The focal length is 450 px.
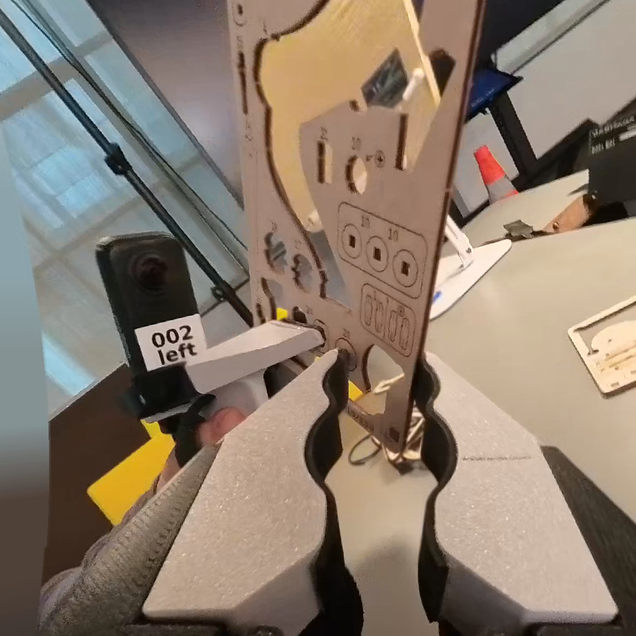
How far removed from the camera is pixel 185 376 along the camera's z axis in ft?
0.635

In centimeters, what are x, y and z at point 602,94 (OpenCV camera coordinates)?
(226.5, -170.7, 359.7)

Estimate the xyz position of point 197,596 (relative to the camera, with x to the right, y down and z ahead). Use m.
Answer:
(-0.018, 0.041, 0.063)

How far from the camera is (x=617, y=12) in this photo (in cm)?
361.7

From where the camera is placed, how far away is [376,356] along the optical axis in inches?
21.42

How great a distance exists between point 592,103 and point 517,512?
174.52 inches

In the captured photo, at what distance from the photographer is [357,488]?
323 millimetres

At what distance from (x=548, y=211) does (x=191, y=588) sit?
0.635m

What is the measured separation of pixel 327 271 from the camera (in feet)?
0.496

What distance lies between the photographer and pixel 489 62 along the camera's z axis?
1709 millimetres

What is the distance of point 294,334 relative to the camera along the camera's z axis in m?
0.162

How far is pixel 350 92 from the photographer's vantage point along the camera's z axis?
0.125 metres

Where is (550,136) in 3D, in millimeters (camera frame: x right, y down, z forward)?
(1792, -1333, 3478)

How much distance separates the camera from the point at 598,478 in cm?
19.0

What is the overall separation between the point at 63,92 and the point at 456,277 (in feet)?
2.642

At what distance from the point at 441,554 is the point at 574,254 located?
440 millimetres

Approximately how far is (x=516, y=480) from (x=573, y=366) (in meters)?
0.240
